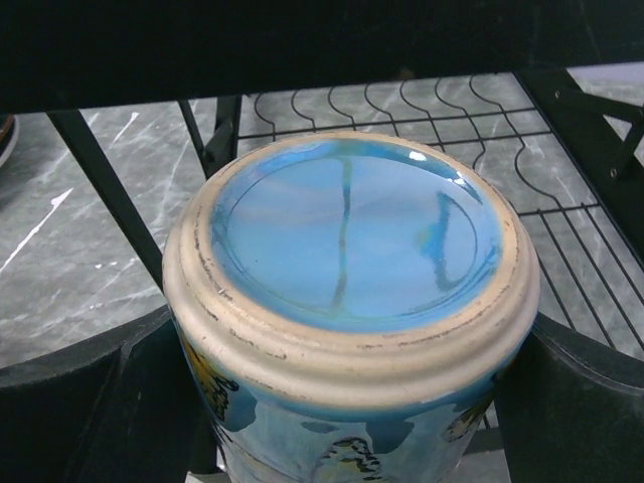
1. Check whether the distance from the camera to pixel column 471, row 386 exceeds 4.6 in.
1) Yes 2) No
2
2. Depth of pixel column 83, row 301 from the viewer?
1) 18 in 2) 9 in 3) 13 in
3
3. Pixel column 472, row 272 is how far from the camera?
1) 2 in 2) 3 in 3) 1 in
2
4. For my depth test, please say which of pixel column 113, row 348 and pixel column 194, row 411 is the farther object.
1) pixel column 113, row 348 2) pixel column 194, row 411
2
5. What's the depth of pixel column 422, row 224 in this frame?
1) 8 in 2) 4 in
2
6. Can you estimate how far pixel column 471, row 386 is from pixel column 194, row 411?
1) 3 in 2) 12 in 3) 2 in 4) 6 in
1
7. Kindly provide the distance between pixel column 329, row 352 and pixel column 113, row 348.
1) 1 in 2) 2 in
2
